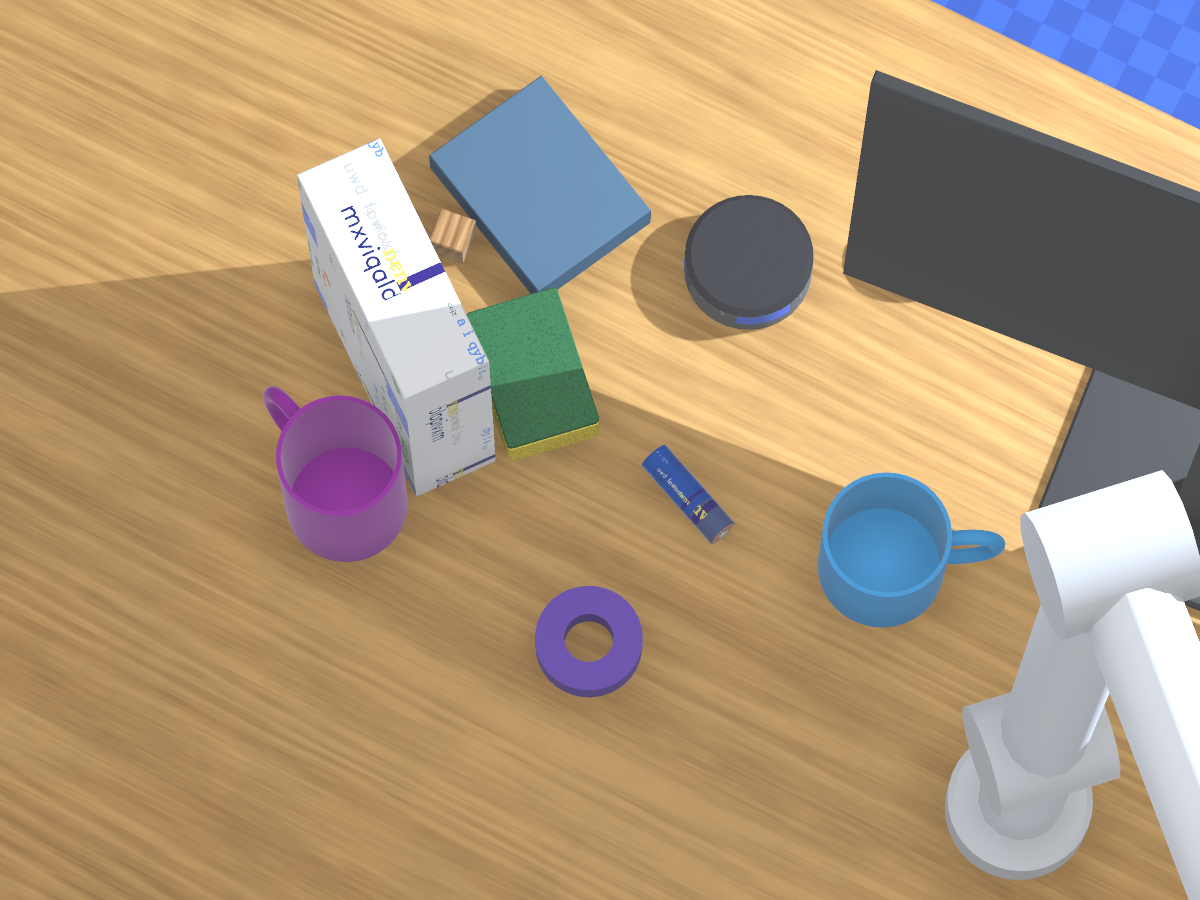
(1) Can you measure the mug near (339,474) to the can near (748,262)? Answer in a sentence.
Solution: It's about 30 centimetres.
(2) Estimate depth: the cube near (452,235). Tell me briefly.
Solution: Estimated at 335 centimetres.
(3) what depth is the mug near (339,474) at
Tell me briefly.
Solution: Estimated at 332 centimetres.
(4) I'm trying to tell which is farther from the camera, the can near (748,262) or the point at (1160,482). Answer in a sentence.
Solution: It would be the can near (748,262).
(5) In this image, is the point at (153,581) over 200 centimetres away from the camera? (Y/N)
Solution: Y.
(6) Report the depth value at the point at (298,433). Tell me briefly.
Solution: Somewhere near 325 centimetres.
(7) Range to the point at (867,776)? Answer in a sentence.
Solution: The camera is 327 centimetres from the point at (867,776).
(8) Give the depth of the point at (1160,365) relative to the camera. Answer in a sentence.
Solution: The camera is 314 centimetres from the point at (1160,365).
